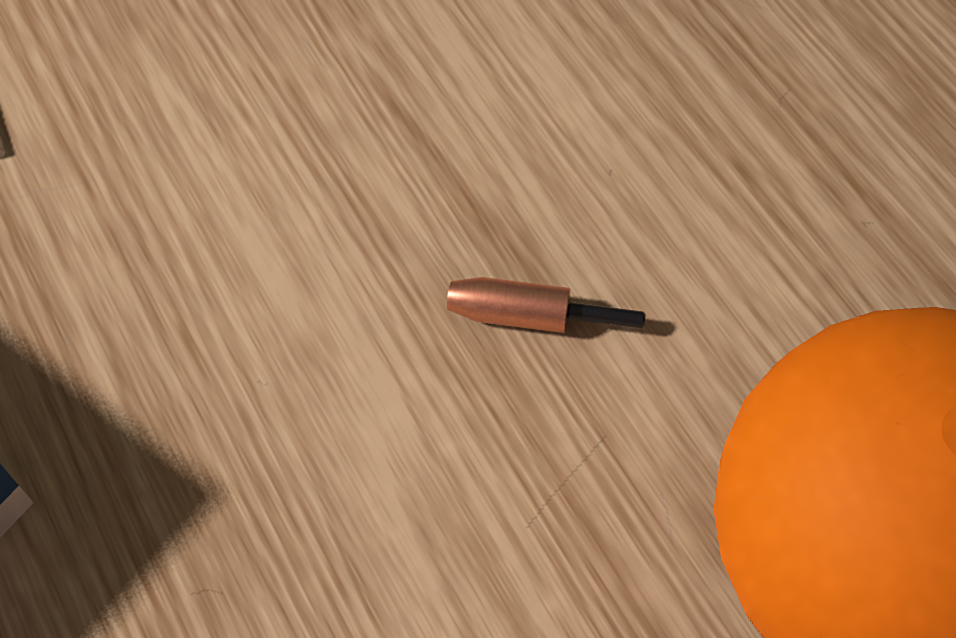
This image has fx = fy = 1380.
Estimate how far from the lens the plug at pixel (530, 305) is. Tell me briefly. Roughly 315mm from the viewpoint.
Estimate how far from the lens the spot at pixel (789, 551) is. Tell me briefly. Roughly 237mm from the viewpoint.
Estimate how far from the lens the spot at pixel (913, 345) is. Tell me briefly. Roughly 243mm from the viewpoint.
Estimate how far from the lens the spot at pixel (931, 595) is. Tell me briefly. Roughly 225mm from the viewpoint.
